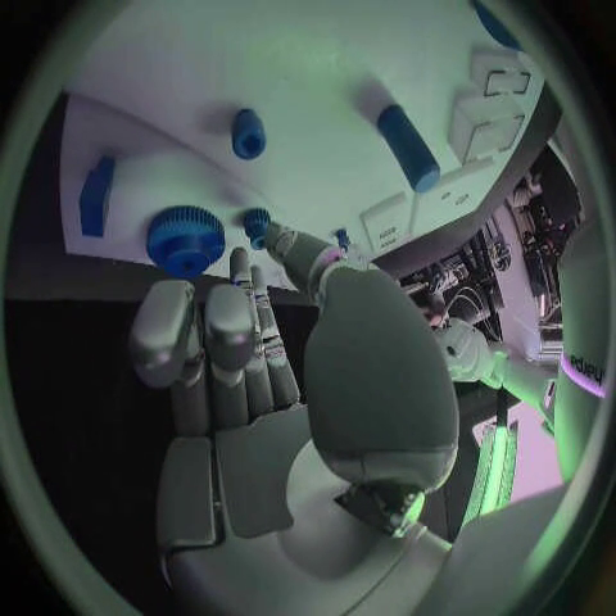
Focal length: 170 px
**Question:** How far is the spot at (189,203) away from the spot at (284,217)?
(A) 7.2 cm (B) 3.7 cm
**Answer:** (A)

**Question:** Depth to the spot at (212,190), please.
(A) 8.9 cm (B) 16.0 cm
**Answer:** (A)

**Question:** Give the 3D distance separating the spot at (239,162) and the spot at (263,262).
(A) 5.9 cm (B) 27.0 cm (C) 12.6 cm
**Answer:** (C)

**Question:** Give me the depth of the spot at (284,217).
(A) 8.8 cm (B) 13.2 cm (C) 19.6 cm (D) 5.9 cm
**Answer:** (B)

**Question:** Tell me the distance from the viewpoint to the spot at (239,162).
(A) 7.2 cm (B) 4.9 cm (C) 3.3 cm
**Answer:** (A)

